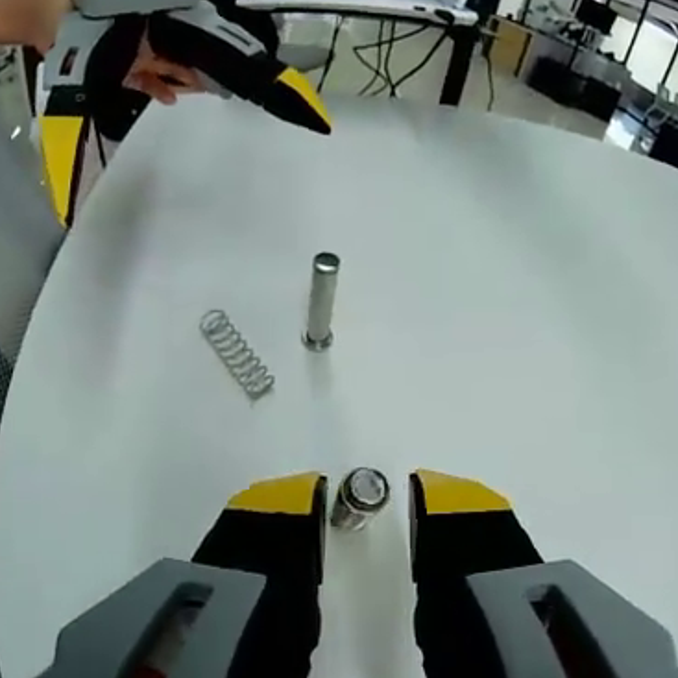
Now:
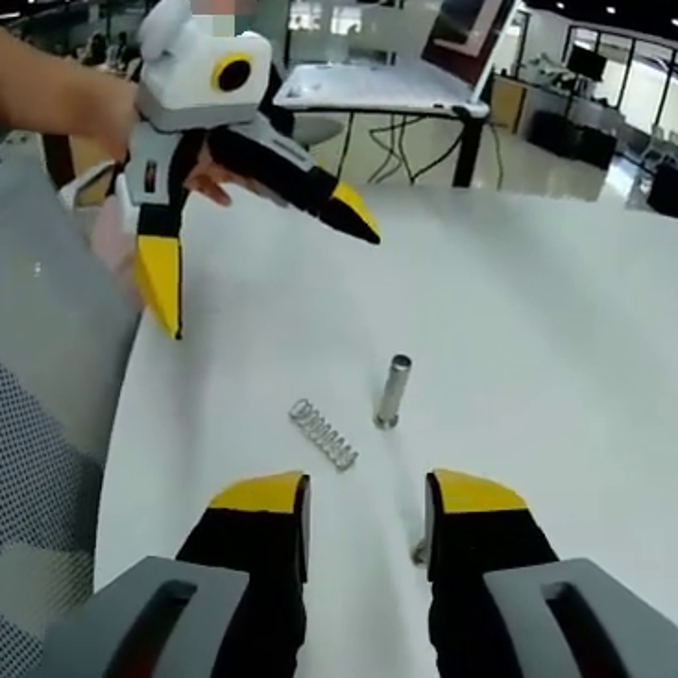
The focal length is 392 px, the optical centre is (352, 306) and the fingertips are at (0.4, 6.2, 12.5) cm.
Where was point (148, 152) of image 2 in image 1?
[73, 39]
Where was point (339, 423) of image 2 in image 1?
[256, 341]
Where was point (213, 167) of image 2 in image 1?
[156, 61]
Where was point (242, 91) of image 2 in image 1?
out of view
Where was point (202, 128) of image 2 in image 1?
[136, 13]
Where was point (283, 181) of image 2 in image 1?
[226, 69]
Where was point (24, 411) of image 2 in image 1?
out of view
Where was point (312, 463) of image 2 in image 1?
[223, 388]
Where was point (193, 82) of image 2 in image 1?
out of view
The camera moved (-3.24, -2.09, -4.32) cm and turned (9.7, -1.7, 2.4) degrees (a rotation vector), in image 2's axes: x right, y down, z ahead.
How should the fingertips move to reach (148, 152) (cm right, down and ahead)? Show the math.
In image 1: (73, 39)
Lens distortion: too large to triangulate
Depth ≈ 18.9 cm
Right of the camera ≈ -11.6 cm
Down from the camera ≈ -8.8 cm
Offset = (right, down, depth) - fingertips = (-11.6, -8.8, 18.9) - (0.4, 6.2, 12.5) = (-12.0, -15.0, 6.4) cm
Between the fingers? no
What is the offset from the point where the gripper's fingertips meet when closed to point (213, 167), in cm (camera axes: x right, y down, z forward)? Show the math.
In image 1: (156, 61)
Lens distortion: too large to triangulate
Depth ≈ 26.1 cm
Right of the camera ≈ -10.2 cm
Down from the camera ≈ -10.2 cm
Offset = (right, down, depth) - fingertips = (-10.2, -10.2, 26.1) - (0.4, 6.2, 12.5) = (-10.6, -16.4, 13.6) cm
Between the fingers? no
